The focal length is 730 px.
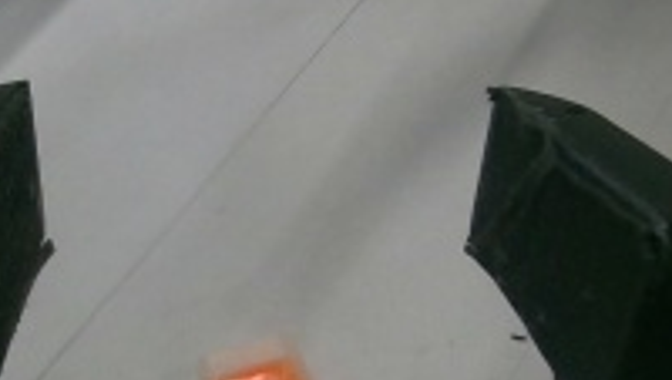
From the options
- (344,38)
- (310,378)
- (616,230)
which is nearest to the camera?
(616,230)

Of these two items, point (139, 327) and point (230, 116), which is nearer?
point (139, 327)

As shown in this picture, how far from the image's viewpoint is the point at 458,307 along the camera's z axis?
192 millimetres

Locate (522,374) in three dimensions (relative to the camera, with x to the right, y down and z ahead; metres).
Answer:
(0.044, 0.045, 0.185)

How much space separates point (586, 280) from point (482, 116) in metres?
0.134

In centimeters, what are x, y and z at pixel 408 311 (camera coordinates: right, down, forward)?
(1.7, 3.1, 18.9)

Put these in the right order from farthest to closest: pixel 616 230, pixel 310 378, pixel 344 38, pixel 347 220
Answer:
pixel 344 38 → pixel 347 220 → pixel 310 378 → pixel 616 230

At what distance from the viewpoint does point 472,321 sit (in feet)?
0.623

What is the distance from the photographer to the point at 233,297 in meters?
0.185

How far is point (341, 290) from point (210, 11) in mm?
100

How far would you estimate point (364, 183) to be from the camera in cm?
20.5

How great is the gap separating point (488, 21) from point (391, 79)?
39 millimetres

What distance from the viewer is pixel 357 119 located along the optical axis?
0.215m

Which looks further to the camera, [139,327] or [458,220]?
[458,220]

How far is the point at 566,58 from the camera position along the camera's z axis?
23.4 cm

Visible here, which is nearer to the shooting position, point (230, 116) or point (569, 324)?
point (569, 324)

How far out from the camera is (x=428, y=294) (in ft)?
0.630

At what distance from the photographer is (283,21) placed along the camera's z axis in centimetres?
23.0

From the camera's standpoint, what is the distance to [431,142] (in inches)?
8.44

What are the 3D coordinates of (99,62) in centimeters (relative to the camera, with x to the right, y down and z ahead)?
(-7.2, -3.9, 21.5)

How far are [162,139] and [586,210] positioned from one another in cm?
13.9

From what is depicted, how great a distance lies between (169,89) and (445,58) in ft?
0.274
